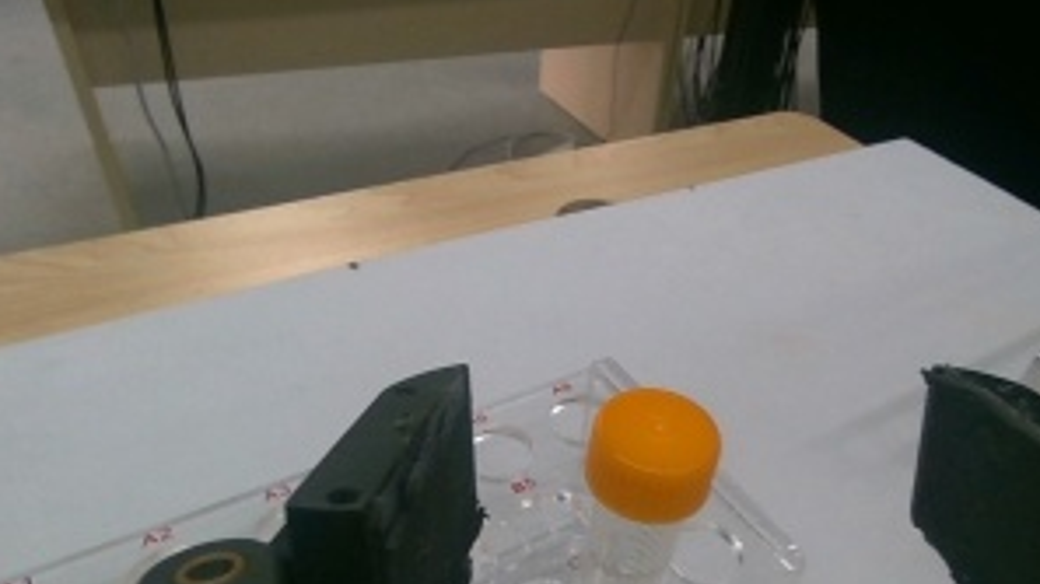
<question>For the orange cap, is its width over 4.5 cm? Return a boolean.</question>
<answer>False</answer>
